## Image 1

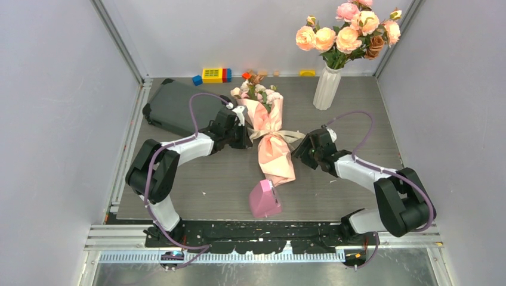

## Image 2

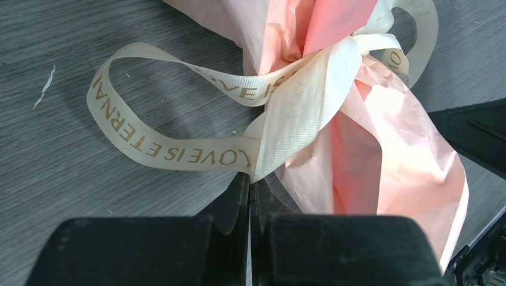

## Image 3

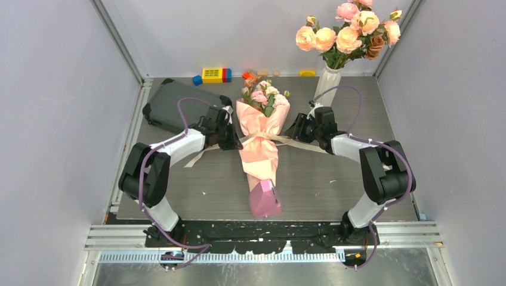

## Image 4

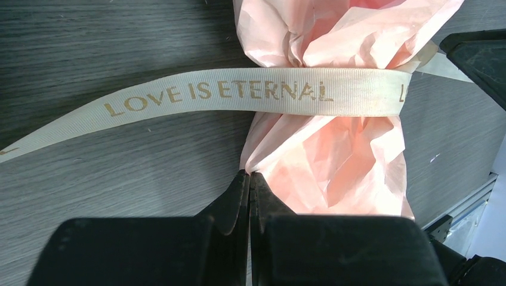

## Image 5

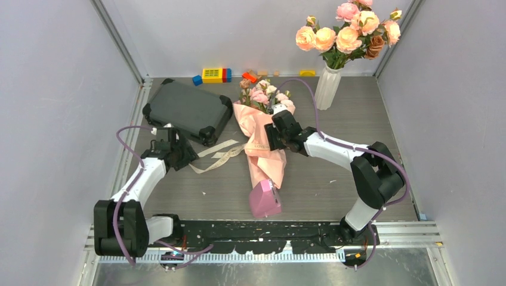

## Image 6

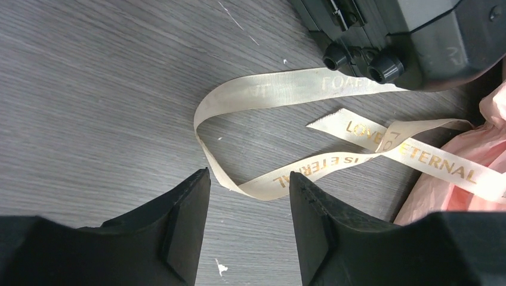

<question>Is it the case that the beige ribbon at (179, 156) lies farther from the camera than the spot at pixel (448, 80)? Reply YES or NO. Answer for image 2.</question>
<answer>NO.</answer>
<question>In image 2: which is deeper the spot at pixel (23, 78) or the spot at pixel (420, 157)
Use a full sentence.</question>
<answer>Of the spot at pixel (23, 78) and the spot at pixel (420, 157), the one sitting further away is the spot at pixel (420, 157).</answer>
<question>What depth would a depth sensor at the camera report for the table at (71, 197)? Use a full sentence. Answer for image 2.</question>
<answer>The scene depth at the table at (71, 197) is 15.2 cm.</answer>
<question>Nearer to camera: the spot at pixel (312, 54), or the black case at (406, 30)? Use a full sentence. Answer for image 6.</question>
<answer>Checking the spot at pixel (312, 54) against the black case at (406, 30), the one with less depth is the black case at (406, 30).</answer>
